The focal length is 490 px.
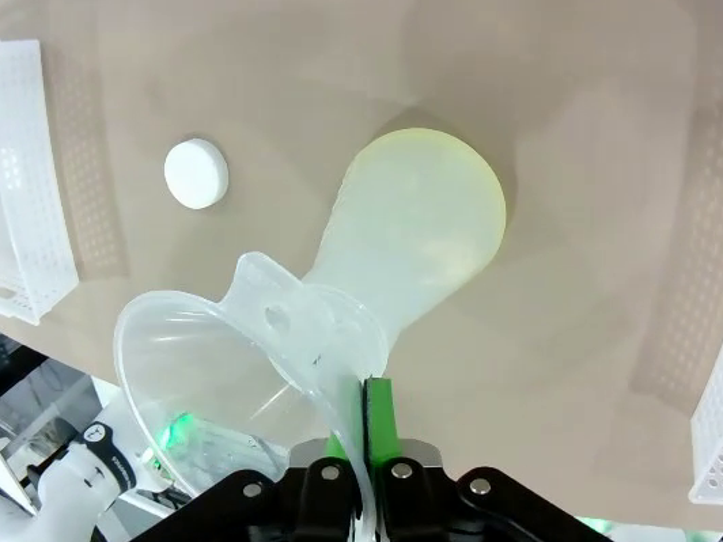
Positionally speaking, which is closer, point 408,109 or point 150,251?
point 408,109

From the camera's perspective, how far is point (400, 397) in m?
0.39

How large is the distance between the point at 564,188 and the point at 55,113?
44.6cm

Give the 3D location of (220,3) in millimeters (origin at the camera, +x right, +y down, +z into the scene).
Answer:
(-97, -188, 298)

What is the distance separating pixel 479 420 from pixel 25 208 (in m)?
0.45

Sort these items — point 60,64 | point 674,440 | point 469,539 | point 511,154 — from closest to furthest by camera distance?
1. point 469,539
2. point 511,154
3. point 674,440
4. point 60,64

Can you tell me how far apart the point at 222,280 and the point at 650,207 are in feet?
1.07

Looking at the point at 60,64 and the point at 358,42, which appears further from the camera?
the point at 60,64

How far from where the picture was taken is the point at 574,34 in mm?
239

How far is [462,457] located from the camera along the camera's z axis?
0.39m

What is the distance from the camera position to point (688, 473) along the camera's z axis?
321 millimetres

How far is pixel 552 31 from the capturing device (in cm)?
24.3

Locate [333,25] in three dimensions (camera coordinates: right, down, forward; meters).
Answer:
(-0.017, -0.155, 0.283)

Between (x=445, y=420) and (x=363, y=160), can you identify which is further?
(x=445, y=420)

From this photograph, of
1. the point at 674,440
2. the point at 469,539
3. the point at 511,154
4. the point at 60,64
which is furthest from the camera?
the point at 60,64

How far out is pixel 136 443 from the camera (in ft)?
2.22

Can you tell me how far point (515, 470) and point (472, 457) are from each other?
4.0 cm

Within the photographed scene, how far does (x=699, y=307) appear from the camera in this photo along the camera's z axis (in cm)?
27.3

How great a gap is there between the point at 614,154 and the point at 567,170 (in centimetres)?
3.1

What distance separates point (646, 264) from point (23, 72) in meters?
0.54

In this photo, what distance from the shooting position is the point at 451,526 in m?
0.10

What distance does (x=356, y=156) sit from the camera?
293mm

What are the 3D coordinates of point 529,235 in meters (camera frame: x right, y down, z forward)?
(0.106, -0.023, 0.298)
